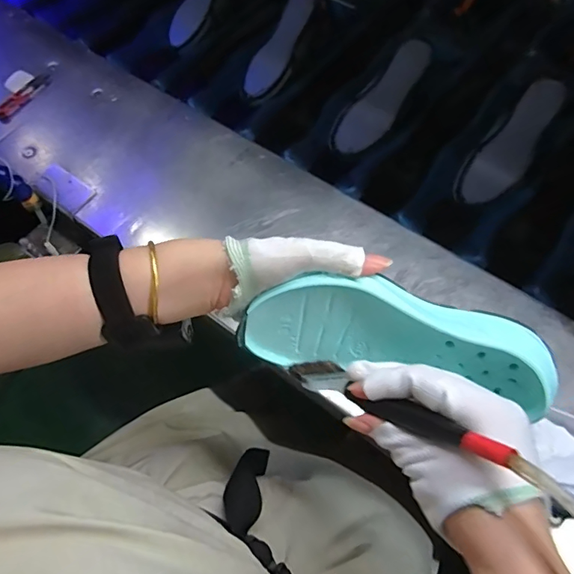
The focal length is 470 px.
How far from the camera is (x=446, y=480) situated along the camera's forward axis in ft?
0.820

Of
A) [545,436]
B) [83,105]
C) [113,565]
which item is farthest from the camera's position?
[83,105]

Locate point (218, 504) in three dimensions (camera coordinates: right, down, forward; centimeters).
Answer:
(-5.7, 18.0, 38.7)

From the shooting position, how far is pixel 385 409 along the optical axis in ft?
0.952

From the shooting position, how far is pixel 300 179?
24.68 inches

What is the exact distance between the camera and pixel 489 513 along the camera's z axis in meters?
0.234

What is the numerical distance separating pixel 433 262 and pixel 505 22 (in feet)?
1.789

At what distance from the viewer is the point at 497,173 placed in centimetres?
64.5

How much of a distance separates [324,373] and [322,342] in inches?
0.91

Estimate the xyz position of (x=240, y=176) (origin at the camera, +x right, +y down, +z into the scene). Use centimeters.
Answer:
(-6.2, -14.7, 62.8)

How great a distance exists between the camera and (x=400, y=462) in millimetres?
277

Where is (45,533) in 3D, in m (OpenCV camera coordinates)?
(-0.105, 0.107, 0.199)

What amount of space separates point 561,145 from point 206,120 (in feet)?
1.664

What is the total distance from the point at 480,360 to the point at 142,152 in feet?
1.680

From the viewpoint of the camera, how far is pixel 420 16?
0.810 metres

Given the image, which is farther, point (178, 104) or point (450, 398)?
point (178, 104)

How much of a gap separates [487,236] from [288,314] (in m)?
0.391

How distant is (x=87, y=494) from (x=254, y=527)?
18.9 centimetres

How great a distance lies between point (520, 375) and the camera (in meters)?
0.326

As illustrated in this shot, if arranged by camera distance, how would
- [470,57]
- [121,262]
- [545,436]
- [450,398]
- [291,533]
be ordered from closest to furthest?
[450,398] → [121,262] → [291,533] → [545,436] → [470,57]

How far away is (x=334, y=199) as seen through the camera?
0.612 m

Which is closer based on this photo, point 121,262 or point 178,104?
point 121,262

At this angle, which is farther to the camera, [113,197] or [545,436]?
[113,197]
